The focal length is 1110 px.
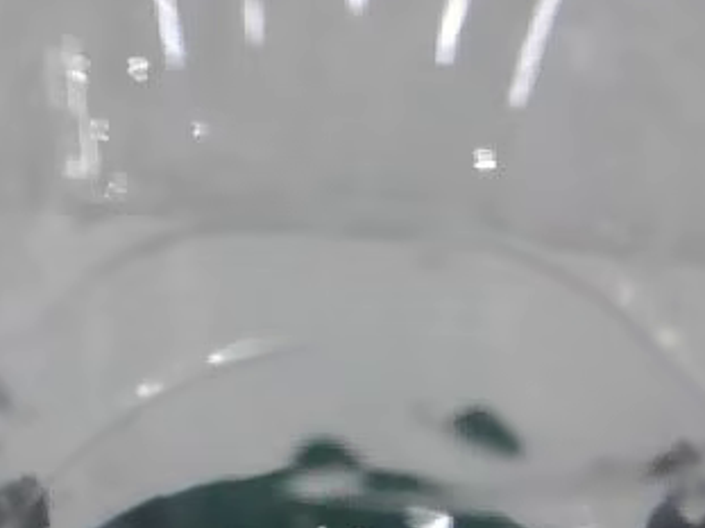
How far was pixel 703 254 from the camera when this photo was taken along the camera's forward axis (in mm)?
341

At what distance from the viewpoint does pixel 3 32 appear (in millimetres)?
347

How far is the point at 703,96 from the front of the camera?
336 millimetres

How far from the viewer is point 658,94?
33.7 cm

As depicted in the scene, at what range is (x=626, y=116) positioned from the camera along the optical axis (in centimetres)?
34.1

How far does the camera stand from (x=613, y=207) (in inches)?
13.66
